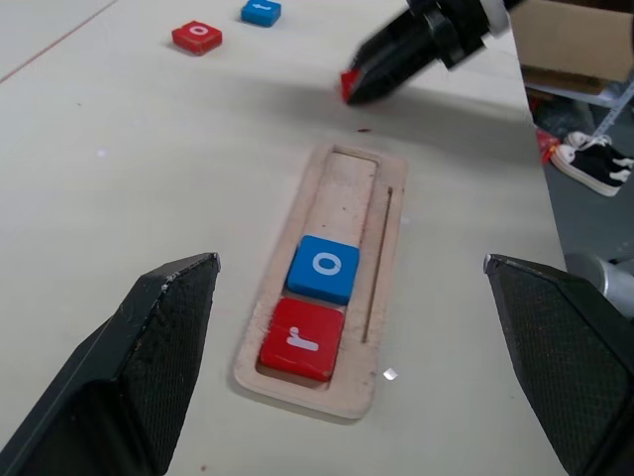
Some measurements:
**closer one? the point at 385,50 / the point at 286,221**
point at 286,221

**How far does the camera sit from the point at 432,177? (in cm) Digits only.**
25

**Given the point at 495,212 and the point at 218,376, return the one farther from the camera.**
point at 495,212

